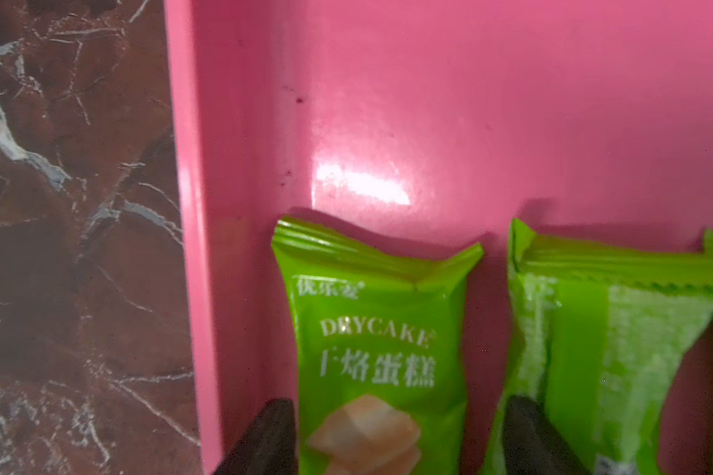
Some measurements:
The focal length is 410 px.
- left-right and up-down from the gripper's centerline to the pink drawer at (582, 14): 4.1cm to the right / 7.9cm up
- TCP approach offset of the pink drawer at (582, 14): 3.6cm
